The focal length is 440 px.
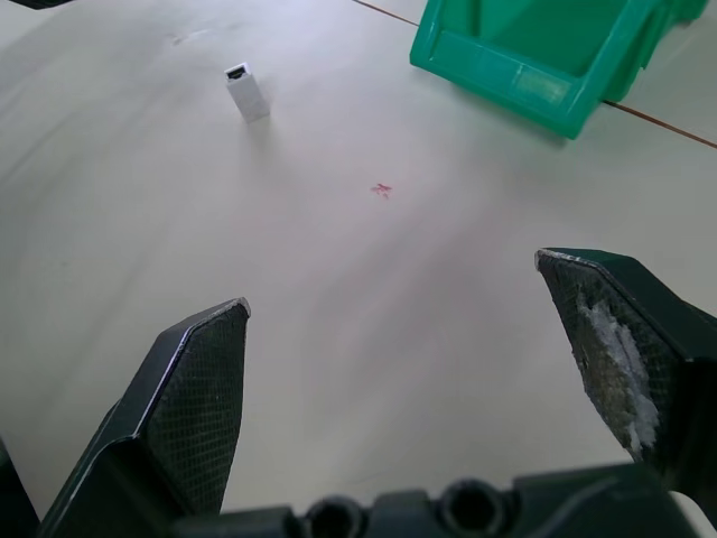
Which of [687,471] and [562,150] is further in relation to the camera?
[562,150]

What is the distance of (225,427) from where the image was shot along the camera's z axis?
0.081m

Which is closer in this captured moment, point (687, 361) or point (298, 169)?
point (687, 361)

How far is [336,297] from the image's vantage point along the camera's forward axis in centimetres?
22.2

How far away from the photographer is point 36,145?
0.331 m

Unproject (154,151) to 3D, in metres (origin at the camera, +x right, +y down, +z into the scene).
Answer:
(-0.140, -0.082, 0.310)

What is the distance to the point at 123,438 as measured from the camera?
59 millimetres

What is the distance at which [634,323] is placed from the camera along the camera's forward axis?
0.066 meters

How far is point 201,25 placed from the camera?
0.387m

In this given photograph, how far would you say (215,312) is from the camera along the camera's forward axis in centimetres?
8.9

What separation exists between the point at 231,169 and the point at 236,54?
12.9 centimetres

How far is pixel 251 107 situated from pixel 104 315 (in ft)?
0.553

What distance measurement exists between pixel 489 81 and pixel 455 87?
0.052m

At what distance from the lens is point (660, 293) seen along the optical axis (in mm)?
67

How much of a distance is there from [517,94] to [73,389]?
279 mm

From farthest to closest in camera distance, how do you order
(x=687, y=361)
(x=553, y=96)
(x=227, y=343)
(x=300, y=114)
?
(x=300, y=114) → (x=553, y=96) → (x=227, y=343) → (x=687, y=361)

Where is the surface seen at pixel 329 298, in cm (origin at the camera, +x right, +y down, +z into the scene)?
(-1.1, 1.5, 22.2)

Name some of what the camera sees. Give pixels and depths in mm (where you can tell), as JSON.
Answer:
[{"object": "coupler", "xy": [245, 90], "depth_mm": 300}, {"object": "bin", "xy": [537, 56]}]
